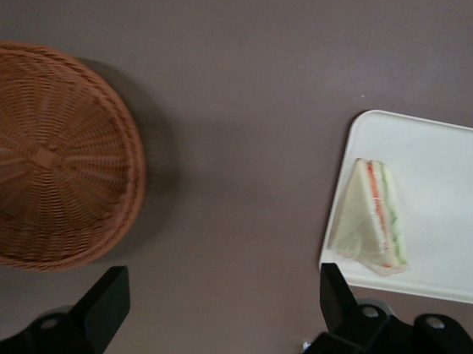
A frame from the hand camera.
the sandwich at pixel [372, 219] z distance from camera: 0.471 meters
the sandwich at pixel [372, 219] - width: 0.095 meters
